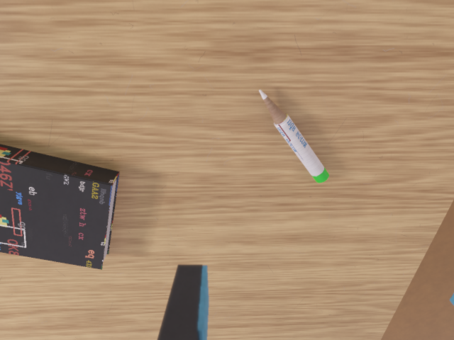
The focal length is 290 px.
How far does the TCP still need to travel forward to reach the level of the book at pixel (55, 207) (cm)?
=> 17.8 cm
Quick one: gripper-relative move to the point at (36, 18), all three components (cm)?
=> 18.2 cm to the left, 6.4 cm up and 20.0 cm forward
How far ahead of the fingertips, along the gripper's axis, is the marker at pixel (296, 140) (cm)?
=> 19.0 cm
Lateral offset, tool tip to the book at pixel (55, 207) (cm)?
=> 20.7 cm to the left
